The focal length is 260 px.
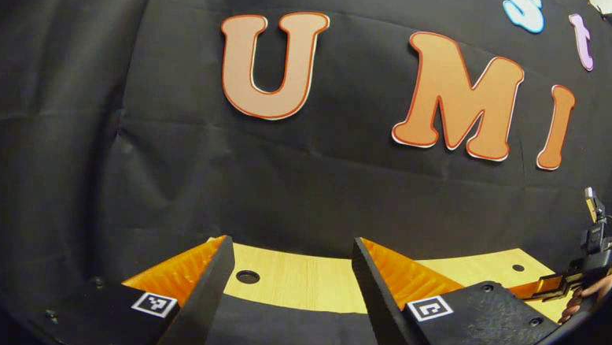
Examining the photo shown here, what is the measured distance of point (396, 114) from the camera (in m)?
0.563

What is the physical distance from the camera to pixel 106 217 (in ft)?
1.767

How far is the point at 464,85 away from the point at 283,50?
0.483 m

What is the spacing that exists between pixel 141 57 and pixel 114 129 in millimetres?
241

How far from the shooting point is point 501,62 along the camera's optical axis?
47.8 cm

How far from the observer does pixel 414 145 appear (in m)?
0.577

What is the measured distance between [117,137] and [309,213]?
1.945ft

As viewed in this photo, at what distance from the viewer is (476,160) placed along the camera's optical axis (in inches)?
22.67

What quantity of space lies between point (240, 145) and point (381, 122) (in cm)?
37.0

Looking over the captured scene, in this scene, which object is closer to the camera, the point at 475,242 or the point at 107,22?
the point at 107,22

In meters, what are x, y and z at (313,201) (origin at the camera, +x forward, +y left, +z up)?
(0.652, -0.020, -0.086)

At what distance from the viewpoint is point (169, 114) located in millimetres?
598

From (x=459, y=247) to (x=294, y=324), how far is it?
58.1 centimetres

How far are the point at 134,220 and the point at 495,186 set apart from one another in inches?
41.88

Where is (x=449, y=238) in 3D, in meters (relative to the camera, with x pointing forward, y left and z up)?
(0.664, -0.437, -0.246)

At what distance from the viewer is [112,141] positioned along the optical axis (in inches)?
21.43

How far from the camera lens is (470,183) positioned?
1.965ft

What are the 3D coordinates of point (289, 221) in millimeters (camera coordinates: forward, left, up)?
(679, 45, -155)

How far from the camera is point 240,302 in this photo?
0.452 metres
